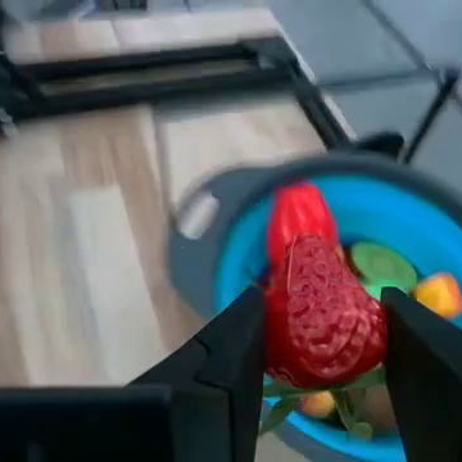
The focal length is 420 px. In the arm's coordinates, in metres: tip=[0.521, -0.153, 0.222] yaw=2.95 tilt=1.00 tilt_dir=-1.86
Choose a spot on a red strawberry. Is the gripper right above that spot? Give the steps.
Red strawberry: at (315, 320)
Spot straight below the gripper: (324, 304)
Offset right in the image ≈ -0.007 m
Offset up in the image ≈ -0.013 m
Image right, in the arm's axes = (cos(yaw), sin(yaw)) = (cos(2.95), sin(2.95)) = (-0.982, 0.190)
Image up, in the arm's axes = (-sin(yaw), cos(yaw)) = (-0.190, -0.982)
Move = offset right × image right + offset up × image up = -0.007 × (-0.982, 0.190) + (-0.013) × (-0.190, -0.982) = (0.009, 0.011) m
Target = tip + move = (0.521, -0.153) + (0.009, 0.011) = (0.530, -0.142) m
Distance to move = √(0.009² + 0.011²) = 0.014 m
Lined up (within 0.02 m)? 0.014 < 0.02, so yes
